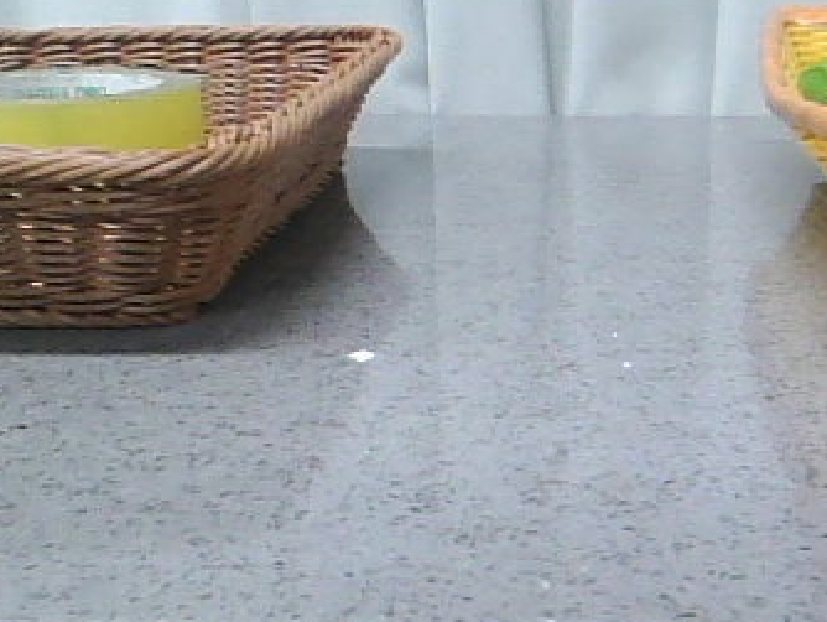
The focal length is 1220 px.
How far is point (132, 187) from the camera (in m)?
0.363
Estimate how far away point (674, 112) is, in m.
0.842
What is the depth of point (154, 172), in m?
0.364
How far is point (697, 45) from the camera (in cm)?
83.4
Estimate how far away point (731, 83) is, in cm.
82.8
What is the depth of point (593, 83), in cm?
82.8
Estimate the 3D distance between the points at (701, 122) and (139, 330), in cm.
52.6
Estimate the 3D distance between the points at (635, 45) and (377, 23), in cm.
17.3
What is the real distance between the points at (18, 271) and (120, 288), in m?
0.032
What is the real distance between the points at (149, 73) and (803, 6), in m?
0.414
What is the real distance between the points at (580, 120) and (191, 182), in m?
0.520
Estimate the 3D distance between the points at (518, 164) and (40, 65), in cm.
31.0
